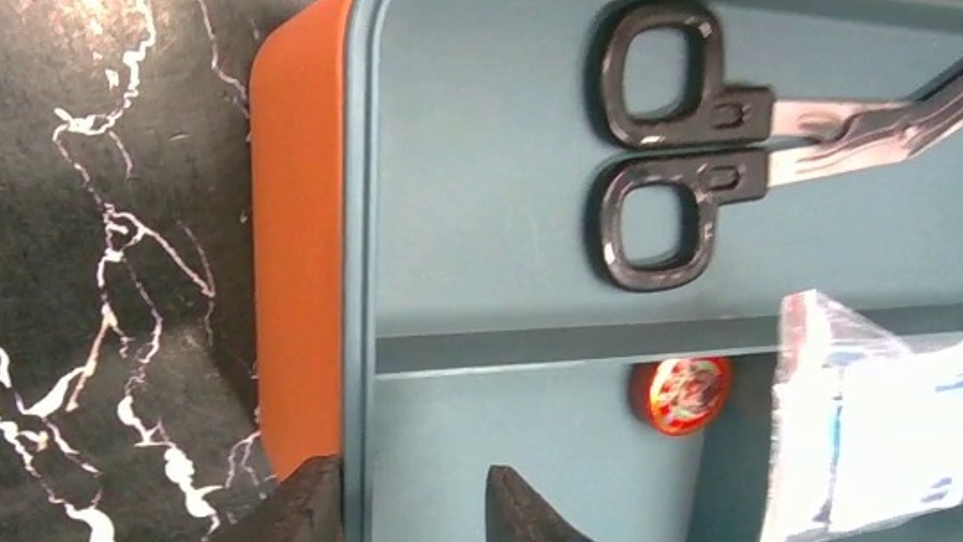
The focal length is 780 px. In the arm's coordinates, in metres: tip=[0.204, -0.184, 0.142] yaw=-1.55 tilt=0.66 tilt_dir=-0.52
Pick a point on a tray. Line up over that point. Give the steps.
Tray: at (454, 343)
Spot straight below the gripper: (273, 327)
Error right in the picture ≈ 0.019 m
Error up in the picture ≈ 0.019 m (as if seen from straight overhead; perspective puts the point's pixel below the landing spot)
Picture right, in the arm's axes = (cos(yaw), sin(yaw)) = (cos(-1.55), sin(-1.55)) = (0.021, -1.000)
Picture up, in the arm's axes = (-sin(yaw), cos(yaw)) = (1.000, 0.021)
Move = error right * picture right + error up * picture up = 0.019 * (0.021, -1.000) + 0.019 * (1.000, 0.021) = (0.019, -0.019) m
Target = tip + move = (0.204, -0.184) + (0.019, -0.019) = (0.223, -0.203) m
Distance to move = sqrt(0.019^2 + (-0.019)^2) = 0.027 m
Lined up before moving (within 0.02 m)? 0.027 >= 0.02, so no
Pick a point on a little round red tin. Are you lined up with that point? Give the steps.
Little round red tin: at (680, 386)
Spot straight below the gripper: (273, 327)
Error right in the picture ≈ 0.083 m
Error up in the picture ≈ 0.001 m
Picture right, in the arm's axes = (cos(yaw), sin(yaw)) = (cos(-1.55), sin(-1.55)) = (0.021, -1.000)
Picture up, in the arm's axes = (-sin(yaw), cos(yaw)) = (1.000, 0.021)
Move = error right * picture right + error up * picture up = 0.083 * (0.021, -1.000) + 0.001 * (1.000, 0.021) = (0.003, -0.083) m
Target = tip + move = (0.204, -0.184) + (0.003, -0.083) = (0.207, -0.267) m
Distance to move = sqrt(0.003^2 + (-0.083)^2) = 0.083 m
Lined up (within 0.02 m)? 0.083 >= 0.02, so no
